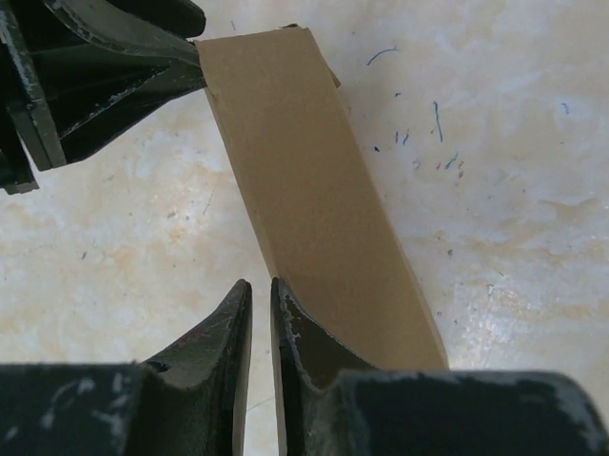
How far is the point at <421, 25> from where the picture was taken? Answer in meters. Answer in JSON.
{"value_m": 0.254}

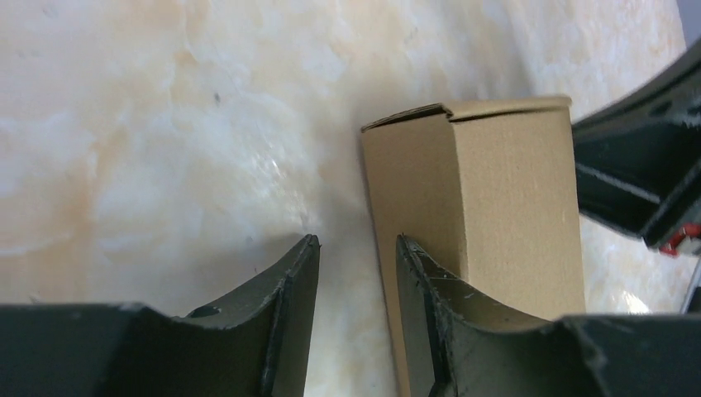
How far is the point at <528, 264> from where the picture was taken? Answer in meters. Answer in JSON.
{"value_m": 0.148}

